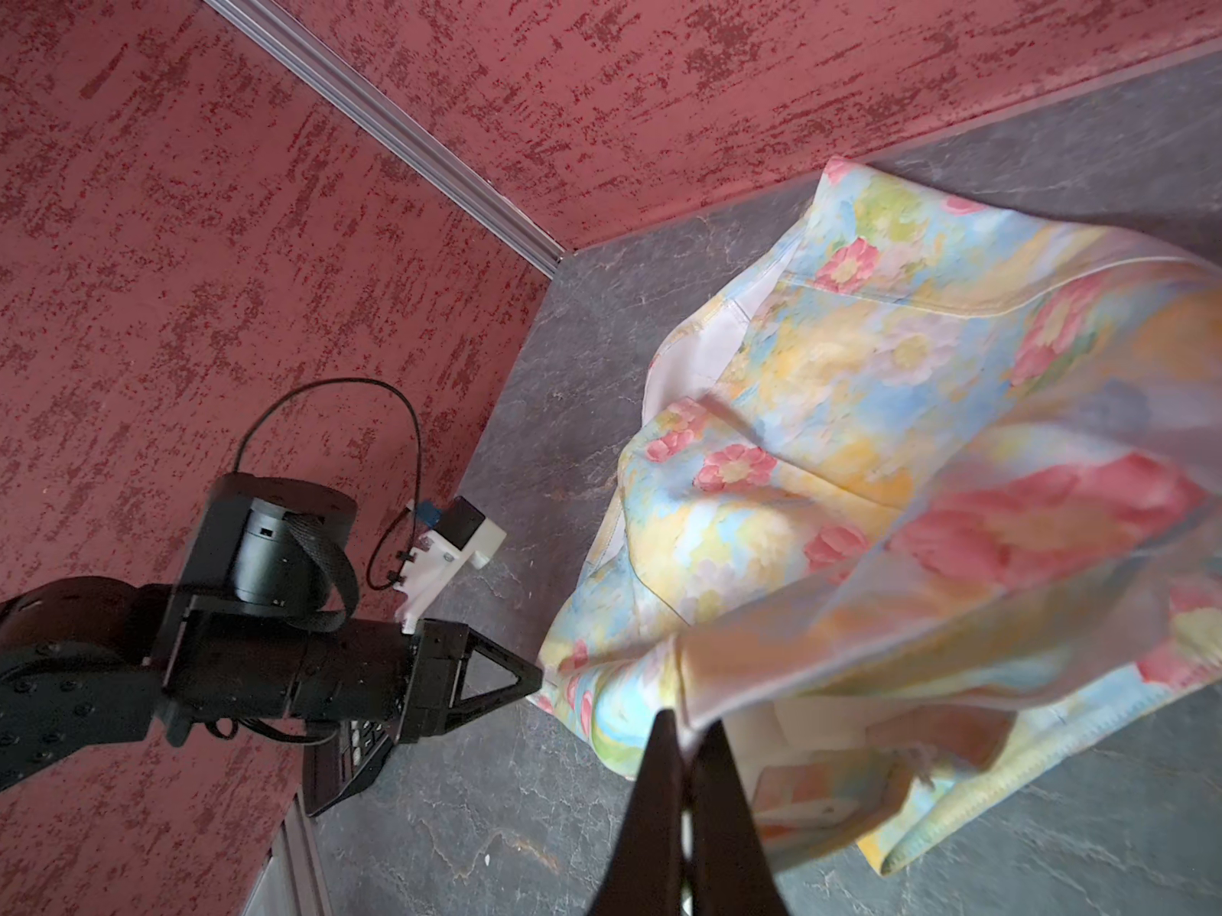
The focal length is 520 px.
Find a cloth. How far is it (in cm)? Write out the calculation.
Position in the image: (878, 441)
Endpoints: (653, 362), (1199, 686)
Apparent size = √((1199 - 653)² + (686 - 362)²) = 635 px
Real size ≈ 36.2 cm
Distance from the camera = focal length × real size / apparent size = 520 × 36.2 / 635 = 29.6 cm
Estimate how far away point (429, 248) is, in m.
0.683
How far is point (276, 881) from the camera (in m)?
0.580
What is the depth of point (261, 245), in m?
0.567
